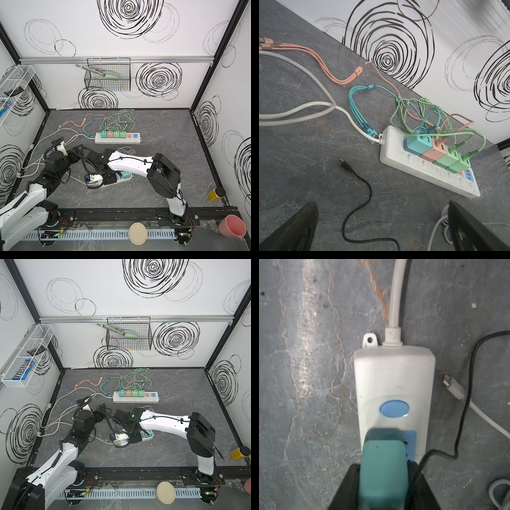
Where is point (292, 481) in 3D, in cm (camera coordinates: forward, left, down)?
(16.6, 9.9, 9.8)

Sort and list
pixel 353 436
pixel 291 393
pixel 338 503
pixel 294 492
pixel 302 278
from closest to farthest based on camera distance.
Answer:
pixel 338 503 < pixel 302 278 < pixel 291 393 < pixel 353 436 < pixel 294 492

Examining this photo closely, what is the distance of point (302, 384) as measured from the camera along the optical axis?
12.5 centimetres

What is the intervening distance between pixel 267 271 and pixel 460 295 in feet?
0.422

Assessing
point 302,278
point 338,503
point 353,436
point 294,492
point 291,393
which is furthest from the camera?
point 294,492

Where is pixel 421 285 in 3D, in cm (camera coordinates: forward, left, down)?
(10.4, -2.5, -6.3)

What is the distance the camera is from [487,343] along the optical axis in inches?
4.80

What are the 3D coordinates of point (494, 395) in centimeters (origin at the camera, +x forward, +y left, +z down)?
(14.0, -9.8, 0.9)

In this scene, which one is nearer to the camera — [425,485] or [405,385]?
[425,485]

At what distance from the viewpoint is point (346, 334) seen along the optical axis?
4.43 inches

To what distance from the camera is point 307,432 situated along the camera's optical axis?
5.65 inches

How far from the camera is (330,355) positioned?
0.386 ft

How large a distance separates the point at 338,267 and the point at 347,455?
0.150 meters

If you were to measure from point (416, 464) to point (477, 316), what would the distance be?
10.6 cm

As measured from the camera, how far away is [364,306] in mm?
106

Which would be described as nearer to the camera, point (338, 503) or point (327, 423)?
point (338, 503)

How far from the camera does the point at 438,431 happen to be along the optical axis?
15.2 centimetres

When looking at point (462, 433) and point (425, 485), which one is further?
point (462, 433)

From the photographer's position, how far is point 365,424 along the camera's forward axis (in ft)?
0.356

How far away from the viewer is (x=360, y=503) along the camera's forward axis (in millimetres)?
67

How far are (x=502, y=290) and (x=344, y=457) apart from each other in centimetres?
18.6

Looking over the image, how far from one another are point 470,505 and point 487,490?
3.1 cm

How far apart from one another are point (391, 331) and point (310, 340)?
0.060 meters
